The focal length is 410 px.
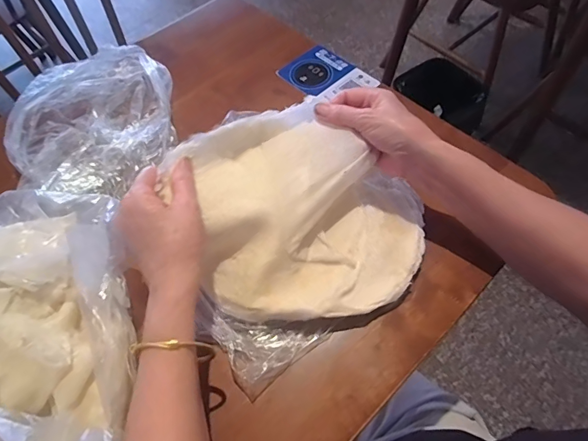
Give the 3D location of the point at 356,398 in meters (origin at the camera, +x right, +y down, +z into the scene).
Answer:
(0.054, 0.156, 0.361)

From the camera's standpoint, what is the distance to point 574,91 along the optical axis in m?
1.448

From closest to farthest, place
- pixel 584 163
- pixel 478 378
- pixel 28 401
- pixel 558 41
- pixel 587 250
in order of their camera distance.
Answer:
pixel 28 401 → pixel 587 250 → pixel 478 378 → pixel 584 163 → pixel 558 41

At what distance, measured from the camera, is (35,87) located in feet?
1.667

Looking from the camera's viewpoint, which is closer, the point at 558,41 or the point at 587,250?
the point at 587,250

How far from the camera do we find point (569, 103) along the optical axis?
1.496 metres

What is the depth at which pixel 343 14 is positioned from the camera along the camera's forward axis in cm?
189.8

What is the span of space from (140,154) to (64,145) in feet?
0.349

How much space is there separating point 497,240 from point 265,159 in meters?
0.237

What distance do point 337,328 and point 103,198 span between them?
0.826 ft

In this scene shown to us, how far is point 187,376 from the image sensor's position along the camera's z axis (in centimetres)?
30.0

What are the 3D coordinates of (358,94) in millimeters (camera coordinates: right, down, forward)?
(68, -132, 423)

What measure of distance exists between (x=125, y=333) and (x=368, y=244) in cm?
24.7

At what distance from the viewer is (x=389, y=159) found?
0.401 metres

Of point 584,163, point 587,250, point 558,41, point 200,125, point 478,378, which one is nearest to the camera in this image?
point 587,250

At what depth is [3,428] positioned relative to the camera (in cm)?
20.3

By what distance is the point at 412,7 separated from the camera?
1.323 meters

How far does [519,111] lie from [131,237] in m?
1.469

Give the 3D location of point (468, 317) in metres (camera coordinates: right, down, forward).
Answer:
(0.482, 0.267, 1.146)

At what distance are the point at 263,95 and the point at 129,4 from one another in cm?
189.9

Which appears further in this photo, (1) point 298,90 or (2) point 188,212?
(1) point 298,90

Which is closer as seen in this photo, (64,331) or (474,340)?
(64,331)

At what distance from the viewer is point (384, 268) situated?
1.348 ft
